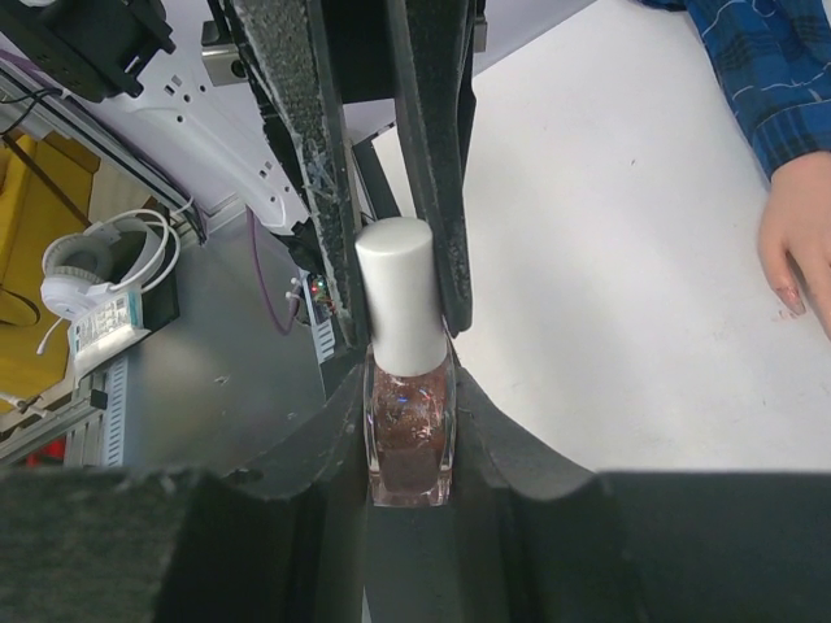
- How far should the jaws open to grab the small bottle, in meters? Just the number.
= 0.019
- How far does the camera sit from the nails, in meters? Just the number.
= 0.427
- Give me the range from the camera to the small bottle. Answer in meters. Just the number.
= 0.111
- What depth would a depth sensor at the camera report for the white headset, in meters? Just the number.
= 0.803
